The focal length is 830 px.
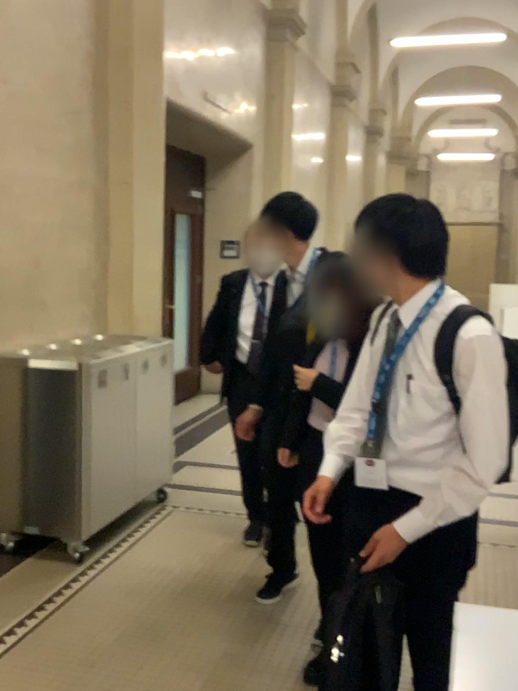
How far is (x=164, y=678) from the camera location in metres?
3.02

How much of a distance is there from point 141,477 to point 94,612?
1.43 metres

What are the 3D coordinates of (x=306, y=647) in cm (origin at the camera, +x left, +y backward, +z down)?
(-18, -324, 116)

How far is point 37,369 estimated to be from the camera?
402cm

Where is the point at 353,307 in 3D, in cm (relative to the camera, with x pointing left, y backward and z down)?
(-30, -261, -12)

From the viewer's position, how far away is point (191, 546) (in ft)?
14.2

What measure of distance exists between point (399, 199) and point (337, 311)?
0.72 m

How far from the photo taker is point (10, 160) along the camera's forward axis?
4.33 meters

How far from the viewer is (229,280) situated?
4.40m

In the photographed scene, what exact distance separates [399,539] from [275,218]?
170cm

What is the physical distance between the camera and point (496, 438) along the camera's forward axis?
2.01 meters

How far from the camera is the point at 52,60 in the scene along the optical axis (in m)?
4.72

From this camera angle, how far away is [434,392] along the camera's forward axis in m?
2.09

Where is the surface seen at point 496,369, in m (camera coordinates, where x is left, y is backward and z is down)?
(-0.57, -2.01, 0.06)

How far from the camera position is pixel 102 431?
4247mm

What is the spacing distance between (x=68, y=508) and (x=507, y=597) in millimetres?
2115
